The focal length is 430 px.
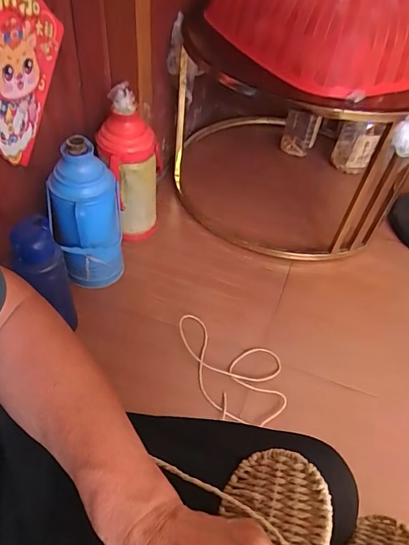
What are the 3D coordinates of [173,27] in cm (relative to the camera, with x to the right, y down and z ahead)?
(-7.5, -57.6, 109.2)

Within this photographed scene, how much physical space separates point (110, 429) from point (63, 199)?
69.8 centimetres

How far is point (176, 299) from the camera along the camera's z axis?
112.5 cm

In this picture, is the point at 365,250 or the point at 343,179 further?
the point at 343,179

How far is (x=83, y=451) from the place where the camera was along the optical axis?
305mm

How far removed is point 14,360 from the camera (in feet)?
1.15

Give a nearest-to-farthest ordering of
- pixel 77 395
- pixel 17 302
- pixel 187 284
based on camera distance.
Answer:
pixel 77 395 → pixel 17 302 → pixel 187 284

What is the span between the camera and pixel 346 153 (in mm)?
1590

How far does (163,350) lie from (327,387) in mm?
399

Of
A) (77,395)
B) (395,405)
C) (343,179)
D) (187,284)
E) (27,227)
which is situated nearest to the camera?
(77,395)

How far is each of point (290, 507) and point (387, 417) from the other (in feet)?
2.36

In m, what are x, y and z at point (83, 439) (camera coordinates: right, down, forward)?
(-0.091, 0.125, 0.308)

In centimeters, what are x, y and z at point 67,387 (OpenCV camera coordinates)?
(-11.0, 9.3, 33.6)

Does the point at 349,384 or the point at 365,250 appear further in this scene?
the point at 365,250

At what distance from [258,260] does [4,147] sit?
0.70 meters

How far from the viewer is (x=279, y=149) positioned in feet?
5.36

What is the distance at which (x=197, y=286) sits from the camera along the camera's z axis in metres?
1.16

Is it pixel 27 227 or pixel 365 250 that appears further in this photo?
pixel 365 250

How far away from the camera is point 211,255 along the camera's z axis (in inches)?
50.64

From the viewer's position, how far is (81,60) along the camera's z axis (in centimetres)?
101.3

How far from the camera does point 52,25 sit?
0.92 m

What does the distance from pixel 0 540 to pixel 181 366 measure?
2.173 ft

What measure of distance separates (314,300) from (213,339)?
315 mm
